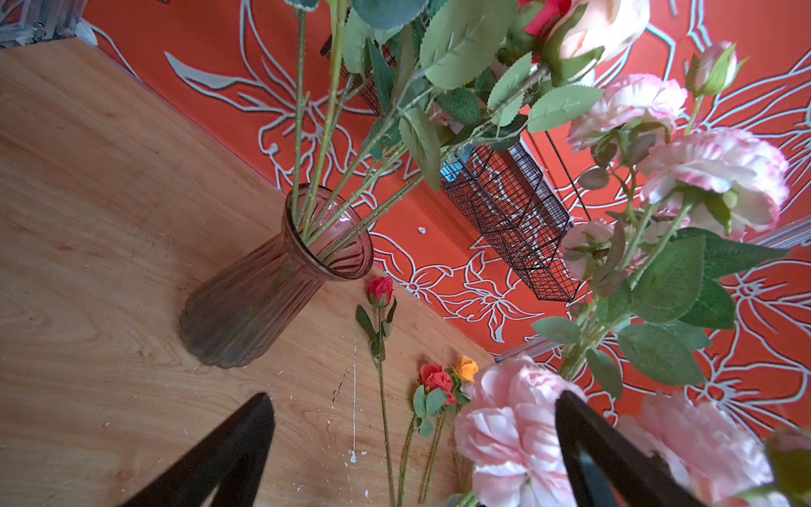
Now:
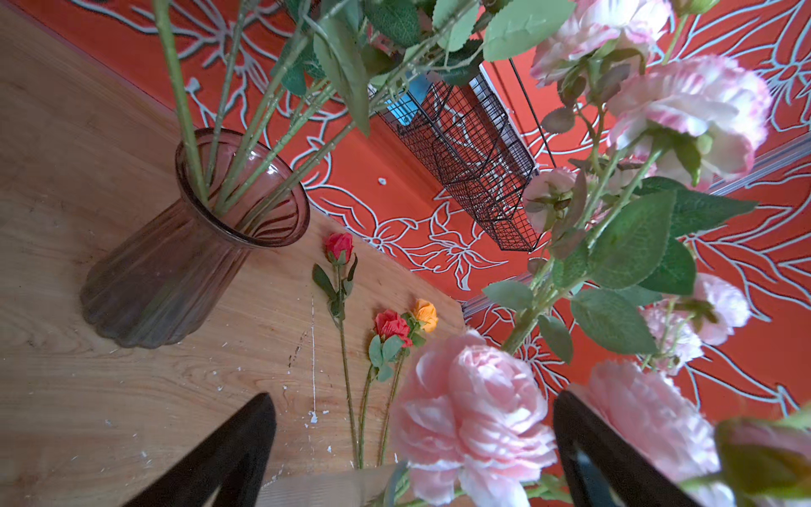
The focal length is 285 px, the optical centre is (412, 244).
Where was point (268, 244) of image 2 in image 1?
[345, 276]
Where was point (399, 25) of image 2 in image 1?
[464, 110]
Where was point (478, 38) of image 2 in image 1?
[523, 116]
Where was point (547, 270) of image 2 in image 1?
[591, 310]
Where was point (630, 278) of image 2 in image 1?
[672, 312]
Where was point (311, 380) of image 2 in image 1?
[351, 417]
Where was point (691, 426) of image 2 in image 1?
[746, 449]
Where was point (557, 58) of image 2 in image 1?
[590, 130]
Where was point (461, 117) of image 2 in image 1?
[498, 174]
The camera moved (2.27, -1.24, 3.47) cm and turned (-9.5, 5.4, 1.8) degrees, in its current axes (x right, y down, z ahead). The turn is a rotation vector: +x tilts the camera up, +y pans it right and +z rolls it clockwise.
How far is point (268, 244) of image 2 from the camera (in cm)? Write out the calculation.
Same point in image 1: (345, 276)
Lens distortion: small
Corrected for the turn = (345, 276) rotated by (9.5, -5.4, -1.8) degrees = (317, 231)
Disparity in x = 317 − 268 = 49 px
Pixels from centre = 317 − 412 = -95 px
Depth = (focal length × move right − pixels from centre × move ahead) / disparity = (285 × 2.27 − (-95) × 3.47) / 49 = (646.95 − (-329.65)) / 49 = 976.6 / 49 = 19.9 cm
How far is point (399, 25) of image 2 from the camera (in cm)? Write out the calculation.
Same point in image 1: (464, 110)
Lens distortion: small, but non-square pixels can throw off triangulation
Depth by eye ≈ 15.7 cm
